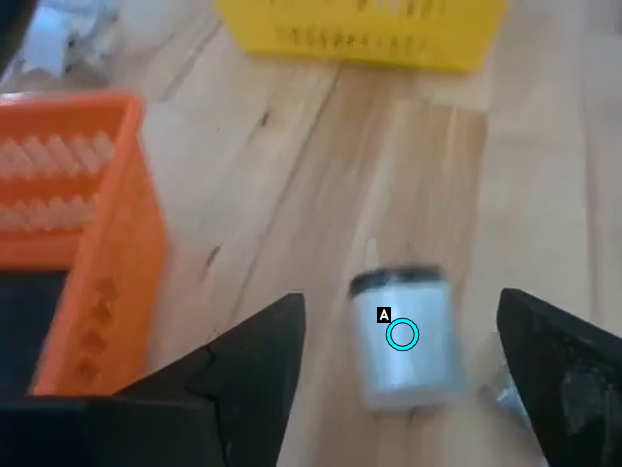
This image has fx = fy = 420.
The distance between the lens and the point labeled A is 4.4 in.
